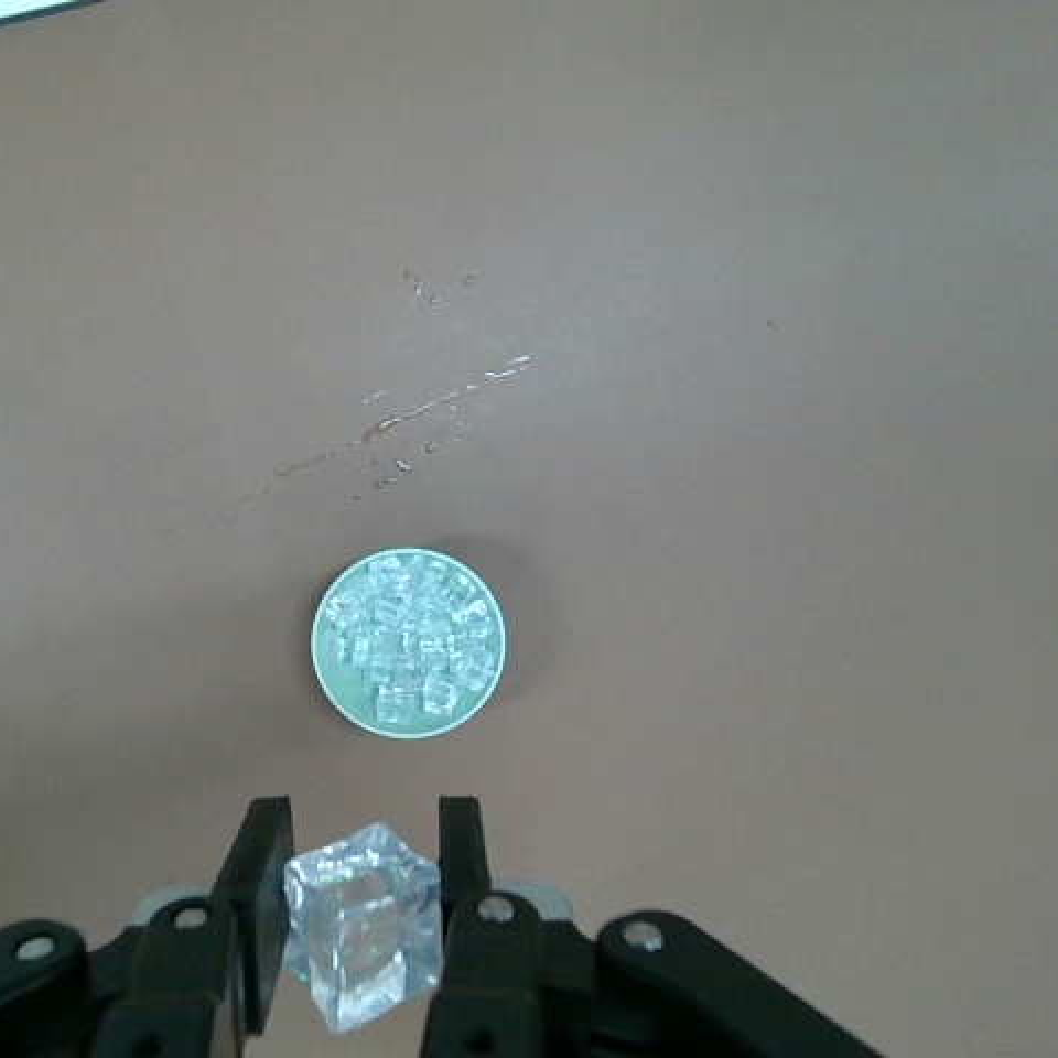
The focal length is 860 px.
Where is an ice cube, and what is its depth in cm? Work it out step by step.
Location: (364, 926)
Edge pixels: (327, 846), (404, 1000)
Apparent size = sqrt((404 - 327)**2 + (1000 - 846)**2) = 172 px
True size ~ 3.0 cm
Distance from the camera = focal length * true size / apparent size = 860 * 3.0 / 172 = 15.0 cm
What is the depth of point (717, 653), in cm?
64.6
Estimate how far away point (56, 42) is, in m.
0.599
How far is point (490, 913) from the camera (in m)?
0.116
